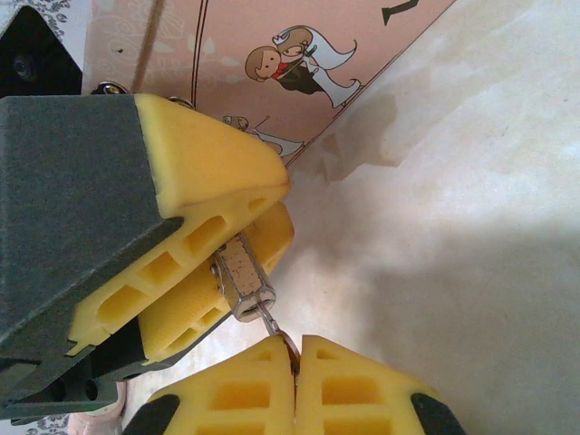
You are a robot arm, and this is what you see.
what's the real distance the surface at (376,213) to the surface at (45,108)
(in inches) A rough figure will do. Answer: About 4in apart.
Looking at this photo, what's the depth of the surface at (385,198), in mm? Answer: About 107mm from the camera.
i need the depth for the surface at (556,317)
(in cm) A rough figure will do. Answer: I'd say 6cm.
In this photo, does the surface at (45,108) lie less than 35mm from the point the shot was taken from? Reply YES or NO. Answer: NO
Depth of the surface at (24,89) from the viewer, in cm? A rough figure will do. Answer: 12cm.
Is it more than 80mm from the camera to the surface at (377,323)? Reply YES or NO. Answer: YES
